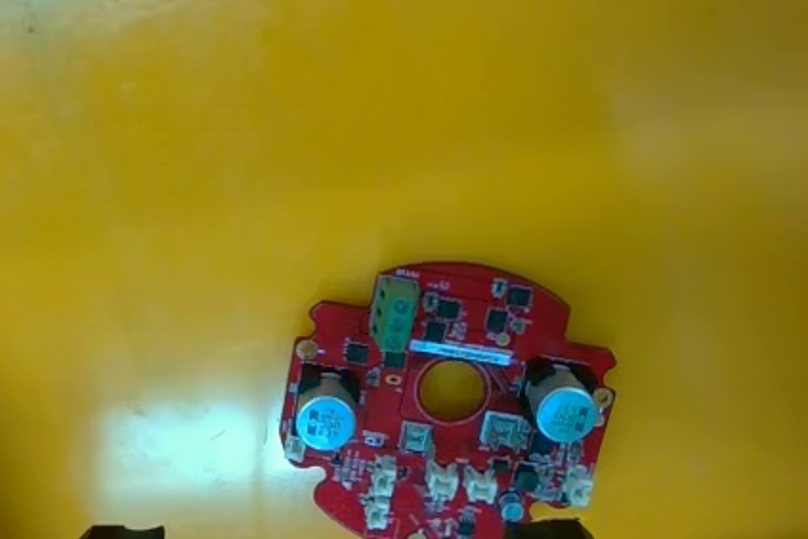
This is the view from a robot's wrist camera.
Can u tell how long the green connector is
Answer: 22 millimeters
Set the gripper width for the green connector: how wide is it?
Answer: 12 millimeters
